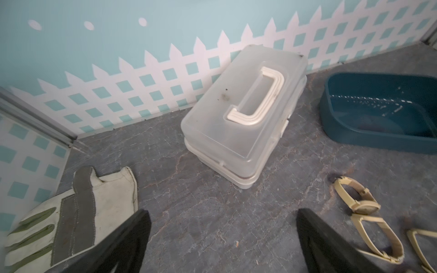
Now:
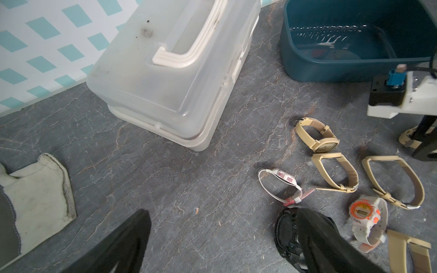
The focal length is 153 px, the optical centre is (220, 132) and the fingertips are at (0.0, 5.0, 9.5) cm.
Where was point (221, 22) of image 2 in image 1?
[279, 96]
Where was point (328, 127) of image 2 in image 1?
[368, 190]
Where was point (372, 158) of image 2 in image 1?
[418, 231]
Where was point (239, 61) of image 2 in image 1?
[286, 121]
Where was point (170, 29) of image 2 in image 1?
[242, 97]
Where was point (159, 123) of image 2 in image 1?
[223, 162]
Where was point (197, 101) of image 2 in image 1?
[257, 151]
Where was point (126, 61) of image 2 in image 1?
[209, 115]
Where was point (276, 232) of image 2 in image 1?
out of view
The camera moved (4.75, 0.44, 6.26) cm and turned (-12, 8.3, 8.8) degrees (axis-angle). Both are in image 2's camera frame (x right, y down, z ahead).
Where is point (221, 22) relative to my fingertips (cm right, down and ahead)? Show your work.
Same point in image 1: (279, 96)
Lens distortion: small, but non-square pixels can throw off triangulation
Depth ≈ 18.7 cm
Right of the camera ≈ 0.1 cm
Down from the camera ≈ -12.6 cm
From the fingertips = (right, down, depth) - fingertips = (0.1, -12.6, 18.7) - (0.0, 5.0, 9.5) = (0.1, -17.6, 9.2) cm
Would closing now pinch that exact spot? no
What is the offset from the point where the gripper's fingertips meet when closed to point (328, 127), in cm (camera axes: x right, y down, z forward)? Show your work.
Same point in image 1: (368, 190)
Lens distortion: small
With the camera's turn undone = (368, 190) rotated by (12, -8.3, -8.8) degrees = (329, 133)
Disparity in y = 133 - 127 = 6 px, too small to triangulate
Depth ≈ 25.5 cm
Right of the camera = (x - centre x) · depth / focal length = (328 - 220) · 25.5 / 153 = 18.0 cm
Down from the camera = (y - centre y) · depth / focal length = (127 - 132) · 25.5 / 153 = -0.8 cm
From the fingertips = (right, down, depth) - fingertips = (18.0, -0.8, 25.5) - (0.0, 5.0, 9.5) = (18.0, -5.8, 16.0) cm
Would closing now pinch that exact spot? no
